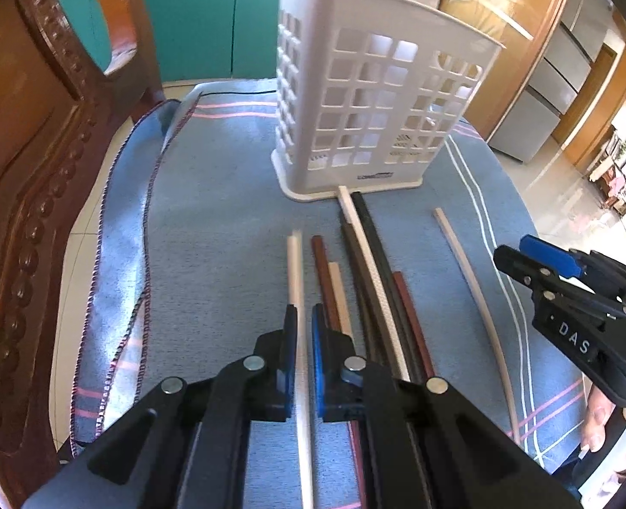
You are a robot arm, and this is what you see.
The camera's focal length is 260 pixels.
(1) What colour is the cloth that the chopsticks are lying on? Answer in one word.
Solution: Blue
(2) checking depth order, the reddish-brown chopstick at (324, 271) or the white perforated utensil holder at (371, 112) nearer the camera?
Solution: white perforated utensil holder
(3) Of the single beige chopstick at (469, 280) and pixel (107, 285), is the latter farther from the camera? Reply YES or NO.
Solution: NO
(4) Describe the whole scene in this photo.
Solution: A black gripper reaches over a blue cloth where light and dark chopsticks lie near a white perforated plastic basket. A carved wooden piece of furniture stands on the left, and another black gripper with a hand beside it is on the right. A shiny tiled floor and teal panels can be seen in the background.
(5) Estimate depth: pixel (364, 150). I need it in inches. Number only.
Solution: 6.5
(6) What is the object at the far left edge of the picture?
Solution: It is a piece of carved dark wooden furniture that looks like a chair back.
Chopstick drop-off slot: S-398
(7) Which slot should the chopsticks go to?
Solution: Slot S-398
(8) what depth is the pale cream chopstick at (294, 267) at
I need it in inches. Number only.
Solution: 6.4
